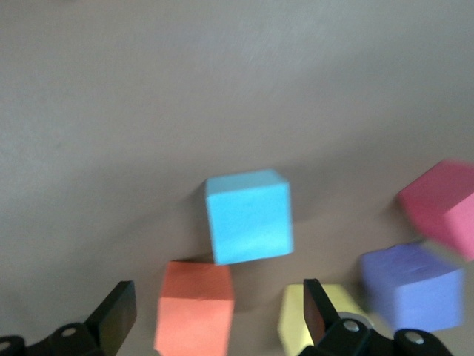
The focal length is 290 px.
How much more must the gripper move forward for its fingers to be level with the pink block at pixel (437, 202)? Use cm.
Answer:
Along the tool axis, the pink block at pixel (437, 202) sits beyond the tool tip by 9.0 centimetres.
to get to the blue block at pixel (249, 205), which way does the gripper go and how far on each axis
Use cm.
Answer:
The arm brings its fingertips to the blue block at pixel (249, 205) by translating the gripper 1.9 centimetres right, 3.4 centimetres up and 5.3 centimetres forward.
Estimate the distance between the fingertips and the orange block at pixel (196, 300). Use cm.
Answer:
The orange block at pixel (196, 300) sits 7.7 centimetres from the gripper's fingertips.
In the wrist camera's image, what's the vertical gap between the pink block at pixel (437, 202) and the gripper's pointing direction? Use cm.
Answer:
The up/down offset of the pink block at pixel (437, 202) from the tool axis, in the gripper's frame, is 2.9 centimetres up.
Could you work out how far sideways the hand has to go to line up with the pink block at pixel (437, 202)? Use cm.
Answer:
The left/right displacement of the pink block at pixel (437, 202) relative to the tool tip is 18.7 centimetres right.
